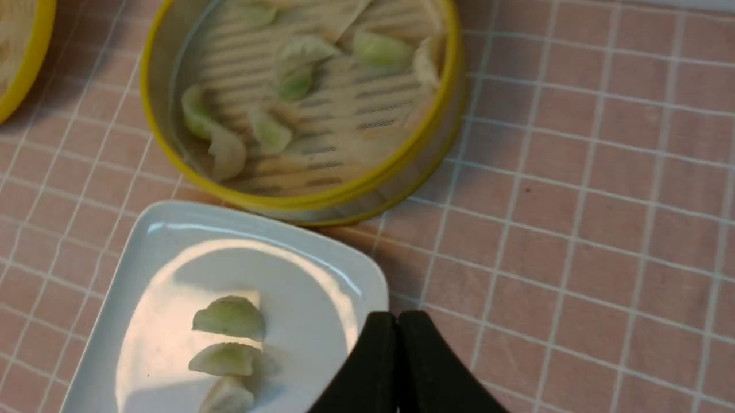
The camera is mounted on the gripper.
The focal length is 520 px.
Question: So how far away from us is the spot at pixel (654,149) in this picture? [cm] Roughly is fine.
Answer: 41 cm

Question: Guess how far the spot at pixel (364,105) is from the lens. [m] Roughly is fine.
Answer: 0.42 m

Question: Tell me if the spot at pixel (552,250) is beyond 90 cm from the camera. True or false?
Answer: false

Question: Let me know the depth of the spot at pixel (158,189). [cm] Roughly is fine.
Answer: 47 cm

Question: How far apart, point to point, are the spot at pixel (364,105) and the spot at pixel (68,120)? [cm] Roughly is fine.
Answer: 30 cm

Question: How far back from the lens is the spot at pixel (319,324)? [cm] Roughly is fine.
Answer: 41 cm

